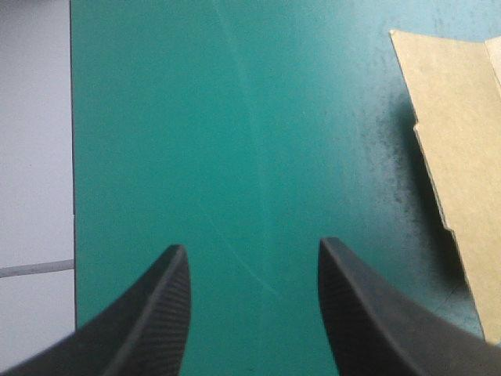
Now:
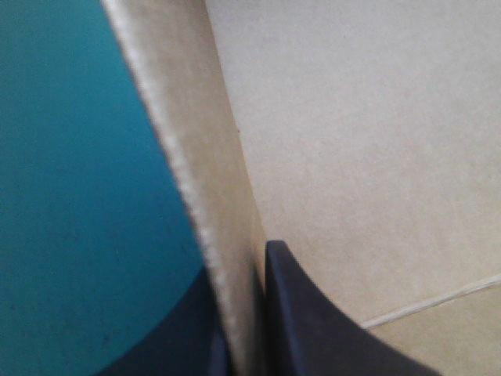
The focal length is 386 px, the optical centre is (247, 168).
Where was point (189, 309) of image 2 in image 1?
on the gripper
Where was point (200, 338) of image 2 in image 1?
on the gripper
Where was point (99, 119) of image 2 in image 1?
out of view
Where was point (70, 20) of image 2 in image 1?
out of view
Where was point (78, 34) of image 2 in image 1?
out of view
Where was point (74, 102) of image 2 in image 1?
out of view
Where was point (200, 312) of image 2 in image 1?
on the gripper
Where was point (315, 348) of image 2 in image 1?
on the gripper
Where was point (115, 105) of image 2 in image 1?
out of view
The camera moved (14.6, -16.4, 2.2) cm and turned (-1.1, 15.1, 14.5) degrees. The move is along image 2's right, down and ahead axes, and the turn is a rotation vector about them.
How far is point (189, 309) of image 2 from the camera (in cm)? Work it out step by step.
Same point in image 1: it moves with the camera, so can't triangulate
Depth by eye ≈ 8.1 cm
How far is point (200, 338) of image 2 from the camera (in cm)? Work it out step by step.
Same point in image 1: it moves with the camera, so can't triangulate
Depth by eye ≈ 7.0 cm
